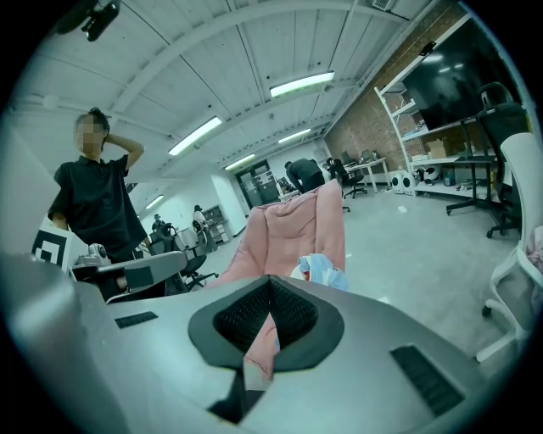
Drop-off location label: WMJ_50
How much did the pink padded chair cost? I can't tell the chair's price from a photo.
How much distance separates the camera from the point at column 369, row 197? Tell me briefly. It's 2.56 metres away.
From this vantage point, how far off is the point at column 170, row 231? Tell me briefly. Around 1.11 metres.
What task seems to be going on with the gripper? Handling a piece of pink fabric
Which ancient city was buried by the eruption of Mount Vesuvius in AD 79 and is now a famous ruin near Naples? Pompeii was buried by the eruption of Mount Vesuvius in AD 79.
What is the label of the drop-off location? The drop-off location label is WMJ_50.
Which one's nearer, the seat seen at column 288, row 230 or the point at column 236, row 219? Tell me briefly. Going with the seat seen at column 288, row 230.
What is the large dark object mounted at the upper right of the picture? A large screen
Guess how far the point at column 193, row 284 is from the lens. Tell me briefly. Close to 1.65 metres.
